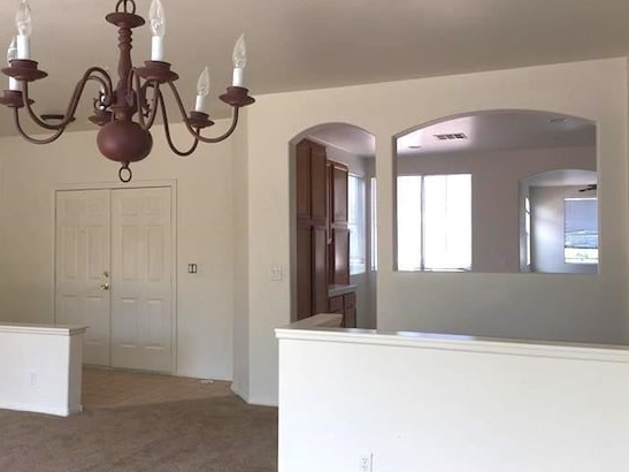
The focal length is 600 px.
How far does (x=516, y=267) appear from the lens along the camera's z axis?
25.8ft

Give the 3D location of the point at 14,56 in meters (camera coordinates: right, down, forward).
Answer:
(-1.00, -0.60, 1.99)

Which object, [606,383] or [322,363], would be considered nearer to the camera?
[606,383]

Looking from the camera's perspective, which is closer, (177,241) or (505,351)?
(505,351)

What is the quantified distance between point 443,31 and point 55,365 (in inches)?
144

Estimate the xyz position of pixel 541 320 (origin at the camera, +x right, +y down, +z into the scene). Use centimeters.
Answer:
(152, 57, 403)

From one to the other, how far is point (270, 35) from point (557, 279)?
2.42m

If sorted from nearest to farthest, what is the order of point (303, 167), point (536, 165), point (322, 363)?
point (322, 363) < point (303, 167) < point (536, 165)

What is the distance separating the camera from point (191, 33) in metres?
3.34

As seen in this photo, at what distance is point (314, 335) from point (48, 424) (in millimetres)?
2545

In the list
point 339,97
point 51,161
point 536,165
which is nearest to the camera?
point 339,97

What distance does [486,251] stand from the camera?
795 centimetres

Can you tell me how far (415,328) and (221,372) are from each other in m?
2.31

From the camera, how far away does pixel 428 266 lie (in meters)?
8.41

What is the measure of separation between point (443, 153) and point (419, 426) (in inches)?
229

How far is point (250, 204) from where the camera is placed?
4881 millimetres

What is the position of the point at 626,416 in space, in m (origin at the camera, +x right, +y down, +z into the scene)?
(1.23, 0.71, 2.36)

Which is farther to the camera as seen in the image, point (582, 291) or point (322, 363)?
point (582, 291)

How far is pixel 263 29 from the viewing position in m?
3.26

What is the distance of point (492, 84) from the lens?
4.10 m

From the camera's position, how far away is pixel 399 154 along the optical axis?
8.10 metres

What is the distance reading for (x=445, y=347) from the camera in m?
2.64

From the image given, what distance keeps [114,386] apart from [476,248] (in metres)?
4.90
